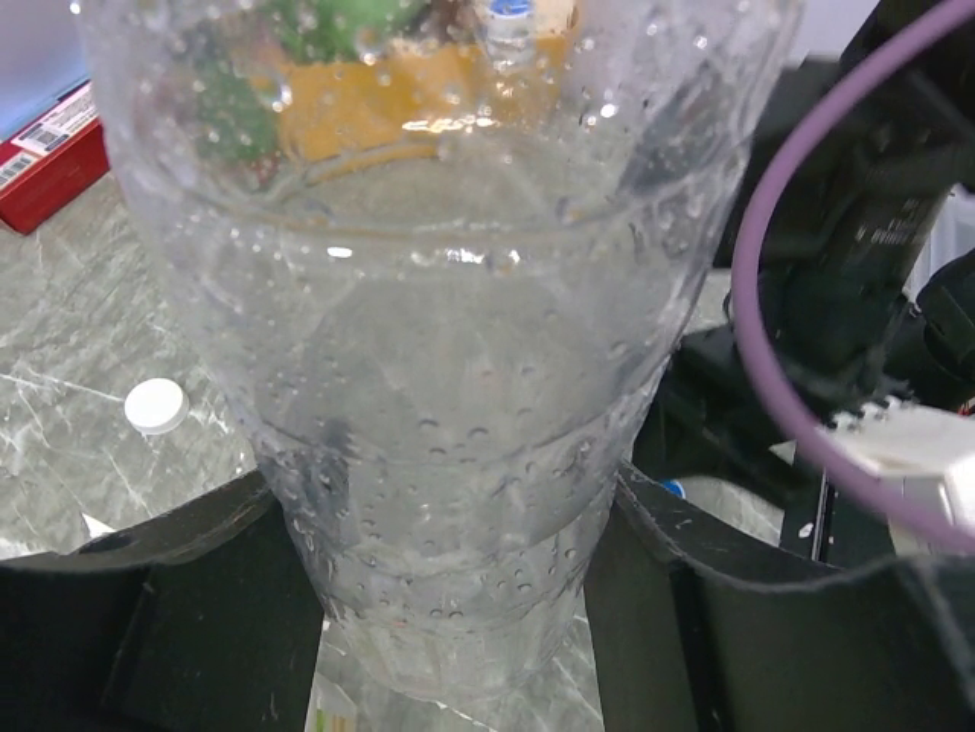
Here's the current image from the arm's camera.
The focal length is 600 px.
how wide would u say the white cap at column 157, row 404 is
3.9 centimeters

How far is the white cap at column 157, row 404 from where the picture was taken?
41.6 centimeters

